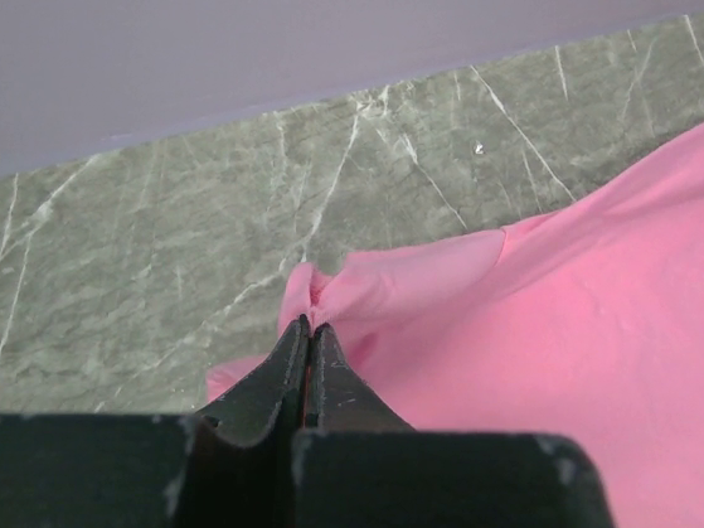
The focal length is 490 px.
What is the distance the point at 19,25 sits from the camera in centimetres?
31.0

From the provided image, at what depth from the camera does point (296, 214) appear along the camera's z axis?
404mm

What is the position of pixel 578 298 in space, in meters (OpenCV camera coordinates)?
(0.173, 0.026, 0.380)

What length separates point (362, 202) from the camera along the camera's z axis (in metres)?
0.411

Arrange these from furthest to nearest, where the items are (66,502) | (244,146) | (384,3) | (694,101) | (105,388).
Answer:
(694,101) → (244,146) → (384,3) → (105,388) → (66,502)

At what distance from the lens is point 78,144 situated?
41.7 cm

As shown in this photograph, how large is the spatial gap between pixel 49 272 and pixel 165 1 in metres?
0.217

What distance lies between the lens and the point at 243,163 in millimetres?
420

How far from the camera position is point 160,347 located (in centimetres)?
35.4

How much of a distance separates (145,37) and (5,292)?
218 millimetres

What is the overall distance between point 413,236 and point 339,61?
0.166 meters

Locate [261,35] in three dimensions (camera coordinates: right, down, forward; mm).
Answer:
(-70, -175, 378)

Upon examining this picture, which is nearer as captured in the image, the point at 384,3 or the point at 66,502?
the point at 66,502

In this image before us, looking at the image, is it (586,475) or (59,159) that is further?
(59,159)

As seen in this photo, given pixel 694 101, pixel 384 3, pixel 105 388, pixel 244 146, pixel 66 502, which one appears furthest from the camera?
pixel 694 101

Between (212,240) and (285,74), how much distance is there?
15.6 centimetres

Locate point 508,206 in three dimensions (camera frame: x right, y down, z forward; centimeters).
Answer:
(13.0, -4.8, 41.8)

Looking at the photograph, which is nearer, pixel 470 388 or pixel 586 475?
pixel 586 475

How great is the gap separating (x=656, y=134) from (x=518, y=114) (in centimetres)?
12.7

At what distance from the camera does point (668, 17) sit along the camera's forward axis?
0.515 metres

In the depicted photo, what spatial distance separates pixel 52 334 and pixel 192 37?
9.53 inches

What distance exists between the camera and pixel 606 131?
45.5 centimetres

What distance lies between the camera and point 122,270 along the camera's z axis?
37.6cm
